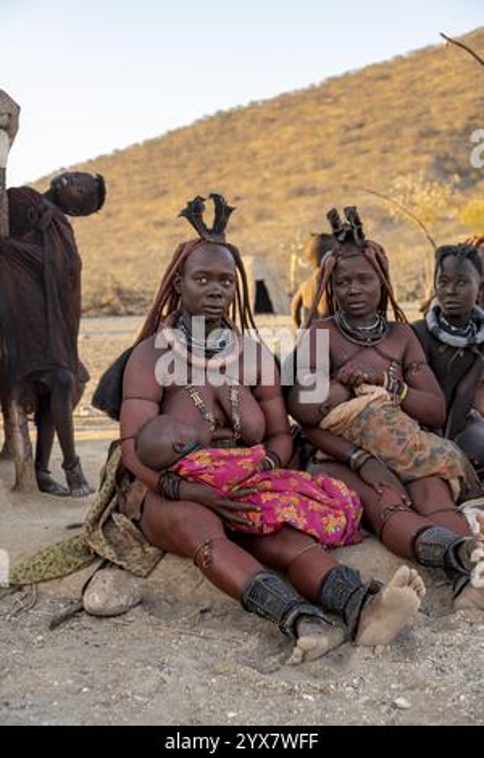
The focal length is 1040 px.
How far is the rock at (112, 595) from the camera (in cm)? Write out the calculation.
Endpoints: (82, 595), (142, 595)
Real size ≈ 23.1 cm
Apparent size = 142 − 82 = 60 px
Depth = focal length × real size ÷ apparent size = 1040 × 23.1 ÷ 60 = 400.4 cm
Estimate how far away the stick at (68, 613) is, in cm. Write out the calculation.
Endpoints: (48, 627), (83, 604)
Real size ≈ 16.0 cm
Apparent size = √((83 − 48)² + (627 − 604)²) = 42 px
Depth = focal length × real size ÷ apparent size = 1040 × 16.0 ÷ 42 = 396.2 cm
